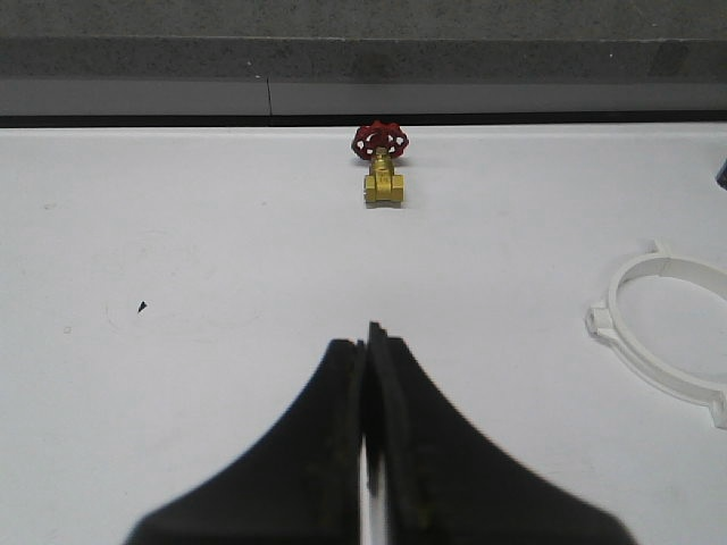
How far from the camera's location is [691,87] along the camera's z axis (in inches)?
22.33

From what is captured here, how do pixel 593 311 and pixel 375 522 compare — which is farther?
pixel 593 311

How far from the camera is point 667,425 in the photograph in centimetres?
35.7

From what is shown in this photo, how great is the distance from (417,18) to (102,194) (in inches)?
13.07

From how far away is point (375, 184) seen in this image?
0.486 metres

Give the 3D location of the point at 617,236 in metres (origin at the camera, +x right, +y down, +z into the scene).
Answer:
(0.214, -0.009, 0.474)

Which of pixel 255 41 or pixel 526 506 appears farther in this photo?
pixel 255 41

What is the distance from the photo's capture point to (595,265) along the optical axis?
452 millimetres

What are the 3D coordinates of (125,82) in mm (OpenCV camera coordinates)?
(-228, -158, 536)

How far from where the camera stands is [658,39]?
0.515 meters

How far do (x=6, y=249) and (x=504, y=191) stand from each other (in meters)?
0.426

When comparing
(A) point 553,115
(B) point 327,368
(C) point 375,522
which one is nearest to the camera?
(C) point 375,522

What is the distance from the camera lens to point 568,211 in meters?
0.494

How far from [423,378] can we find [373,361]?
0.015 m

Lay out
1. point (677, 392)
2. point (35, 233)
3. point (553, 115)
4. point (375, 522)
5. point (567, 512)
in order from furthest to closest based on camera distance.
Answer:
point (553, 115) > point (35, 233) > point (677, 392) > point (375, 522) > point (567, 512)

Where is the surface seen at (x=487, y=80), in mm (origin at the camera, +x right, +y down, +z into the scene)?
(120, -163, 545)

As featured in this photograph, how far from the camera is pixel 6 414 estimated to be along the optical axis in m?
0.357

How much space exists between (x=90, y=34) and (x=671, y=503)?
56.5 cm

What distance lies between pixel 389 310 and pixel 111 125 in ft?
1.221

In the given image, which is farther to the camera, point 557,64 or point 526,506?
point 557,64

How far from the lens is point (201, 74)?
20.90 inches

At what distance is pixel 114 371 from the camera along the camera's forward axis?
380 millimetres

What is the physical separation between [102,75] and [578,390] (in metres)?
0.491
